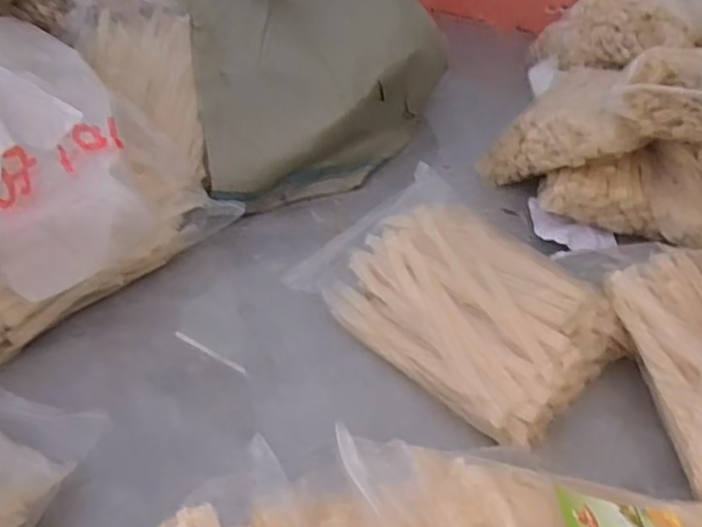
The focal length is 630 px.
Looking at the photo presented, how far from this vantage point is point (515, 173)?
105.8cm

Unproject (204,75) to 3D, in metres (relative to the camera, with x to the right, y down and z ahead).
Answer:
(-0.239, -0.307, 1.023)

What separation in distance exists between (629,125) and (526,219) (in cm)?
20.9

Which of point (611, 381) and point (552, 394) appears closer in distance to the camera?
point (552, 394)

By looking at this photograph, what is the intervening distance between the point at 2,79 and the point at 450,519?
762mm

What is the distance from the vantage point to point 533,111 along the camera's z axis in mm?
1056

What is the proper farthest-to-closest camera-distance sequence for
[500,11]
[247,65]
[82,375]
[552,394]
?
[500,11] > [247,65] > [82,375] > [552,394]

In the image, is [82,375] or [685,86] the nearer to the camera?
[82,375]

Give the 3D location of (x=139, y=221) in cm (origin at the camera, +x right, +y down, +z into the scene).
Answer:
(-29.9, -6.0, 88.5)

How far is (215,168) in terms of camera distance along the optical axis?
38.06 inches

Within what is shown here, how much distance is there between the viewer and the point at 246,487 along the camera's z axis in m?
0.568

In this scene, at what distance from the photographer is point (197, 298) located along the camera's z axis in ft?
2.998

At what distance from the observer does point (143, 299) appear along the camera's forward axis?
900 millimetres

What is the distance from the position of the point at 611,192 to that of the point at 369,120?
412 mm

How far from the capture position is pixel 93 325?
854 millimetres

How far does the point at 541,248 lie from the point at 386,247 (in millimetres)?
261

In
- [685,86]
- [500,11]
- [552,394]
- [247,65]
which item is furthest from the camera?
[500,11]

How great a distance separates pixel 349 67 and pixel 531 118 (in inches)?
12.35

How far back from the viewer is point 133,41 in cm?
103.3

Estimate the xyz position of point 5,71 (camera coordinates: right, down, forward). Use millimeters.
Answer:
(-461, -256, 836)

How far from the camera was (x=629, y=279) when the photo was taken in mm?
809

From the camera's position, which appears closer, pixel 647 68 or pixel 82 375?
pixel 82 375

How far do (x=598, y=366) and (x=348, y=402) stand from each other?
315mm
